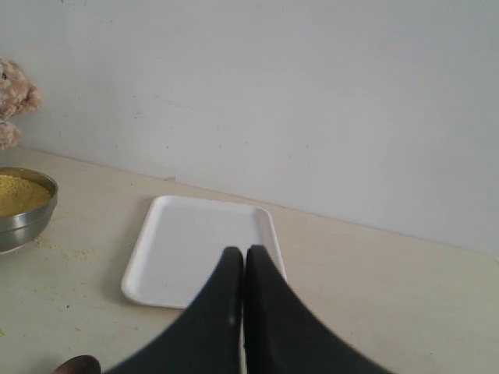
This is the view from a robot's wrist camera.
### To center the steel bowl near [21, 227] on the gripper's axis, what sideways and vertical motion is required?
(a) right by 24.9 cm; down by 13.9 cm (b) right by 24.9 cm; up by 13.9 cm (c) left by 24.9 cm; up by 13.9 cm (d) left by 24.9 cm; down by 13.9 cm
d

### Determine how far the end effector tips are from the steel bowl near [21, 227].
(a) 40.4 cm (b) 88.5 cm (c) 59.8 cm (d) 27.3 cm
a

